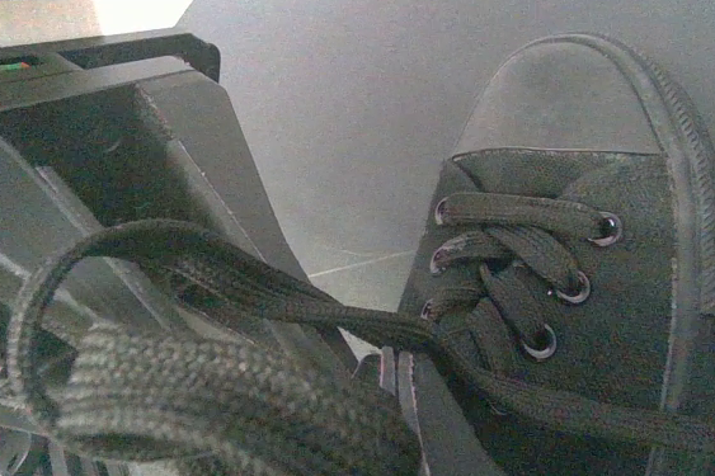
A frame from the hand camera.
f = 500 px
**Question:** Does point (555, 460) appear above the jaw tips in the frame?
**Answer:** no

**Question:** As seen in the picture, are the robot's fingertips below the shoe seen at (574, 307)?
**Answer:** yes

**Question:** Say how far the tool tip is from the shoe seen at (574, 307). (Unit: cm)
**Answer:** approximately 5.1 cm

